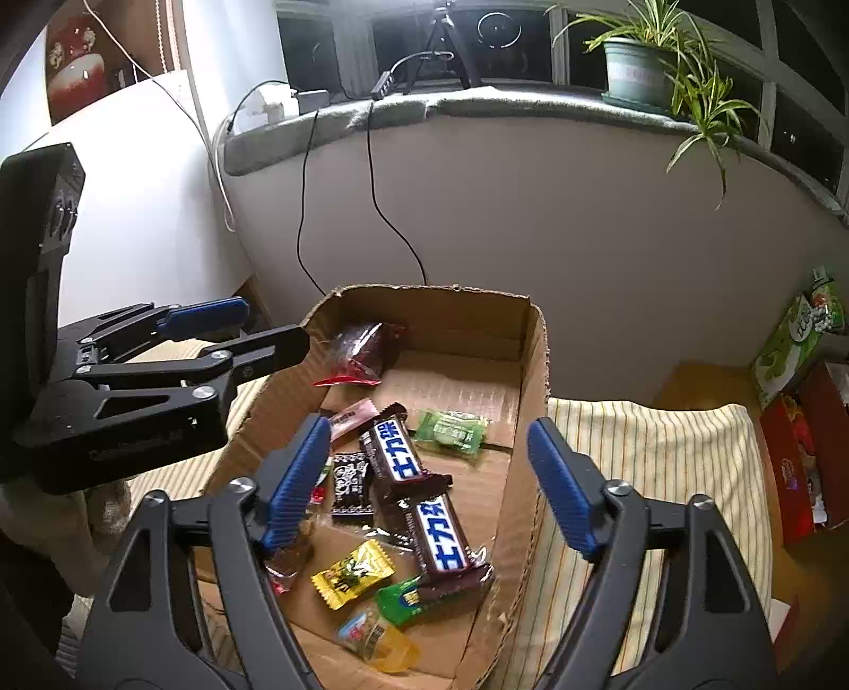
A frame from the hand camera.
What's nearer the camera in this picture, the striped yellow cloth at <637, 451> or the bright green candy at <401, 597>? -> the bright green candy
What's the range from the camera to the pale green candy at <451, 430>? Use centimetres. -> 21.8 centimetres
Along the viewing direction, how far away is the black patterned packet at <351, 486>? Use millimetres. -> 193 millimetres
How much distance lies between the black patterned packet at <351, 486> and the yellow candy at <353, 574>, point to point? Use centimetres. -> 6.0 centimetres
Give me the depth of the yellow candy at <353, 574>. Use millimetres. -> 147 millimetres
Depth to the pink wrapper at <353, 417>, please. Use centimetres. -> 23.5 centimetres
